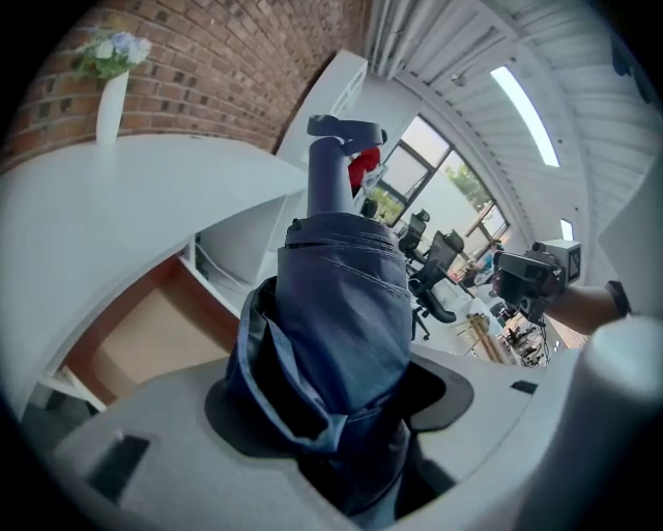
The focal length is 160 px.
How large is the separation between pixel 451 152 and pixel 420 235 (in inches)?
72.08

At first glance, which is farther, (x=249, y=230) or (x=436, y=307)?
(x=436, y=307)

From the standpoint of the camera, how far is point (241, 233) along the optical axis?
0.784 m

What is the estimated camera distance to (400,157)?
2481mm

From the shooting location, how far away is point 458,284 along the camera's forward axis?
1.496m

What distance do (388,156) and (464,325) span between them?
3633mm

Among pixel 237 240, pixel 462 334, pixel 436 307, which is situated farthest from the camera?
pixel 462 334

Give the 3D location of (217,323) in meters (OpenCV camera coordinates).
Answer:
(-0.306, 0.146, 0.336)

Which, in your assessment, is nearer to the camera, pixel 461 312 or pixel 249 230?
pixel 249 230

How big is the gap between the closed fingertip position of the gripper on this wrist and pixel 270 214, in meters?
0.749

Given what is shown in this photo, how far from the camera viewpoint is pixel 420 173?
2580 mm

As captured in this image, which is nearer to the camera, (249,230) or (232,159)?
(232,159)

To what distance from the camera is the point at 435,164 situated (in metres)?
2.430

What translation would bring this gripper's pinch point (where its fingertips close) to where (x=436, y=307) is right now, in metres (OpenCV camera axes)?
(0.893, 0.315, 1.135)

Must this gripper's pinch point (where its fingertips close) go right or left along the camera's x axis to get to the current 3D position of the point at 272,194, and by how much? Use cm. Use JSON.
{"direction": "left", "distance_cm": 18.2}

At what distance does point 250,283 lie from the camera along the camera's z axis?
98.5 centimetres

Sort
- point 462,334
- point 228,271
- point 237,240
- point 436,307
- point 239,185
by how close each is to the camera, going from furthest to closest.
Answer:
point 462,334, point 436,307, point 228,271, point 237,240, point 239,185

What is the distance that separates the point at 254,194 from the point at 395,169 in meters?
3.117

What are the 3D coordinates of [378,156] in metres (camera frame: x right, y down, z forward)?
(0.531, -1.375, 1.686)

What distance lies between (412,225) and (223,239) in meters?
2.750

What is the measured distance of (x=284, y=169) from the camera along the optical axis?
0.698 meters

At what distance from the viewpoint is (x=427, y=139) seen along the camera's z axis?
2.225 m

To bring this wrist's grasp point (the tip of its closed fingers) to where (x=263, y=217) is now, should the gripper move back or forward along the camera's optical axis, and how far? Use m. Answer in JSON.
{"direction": "forward", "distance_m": 0.613}

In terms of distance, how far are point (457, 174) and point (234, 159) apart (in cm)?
373.8

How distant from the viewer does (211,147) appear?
1.411ft

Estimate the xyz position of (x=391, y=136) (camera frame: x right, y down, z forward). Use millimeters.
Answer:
(904, -2138, 2067)

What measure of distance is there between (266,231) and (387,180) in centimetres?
280.7
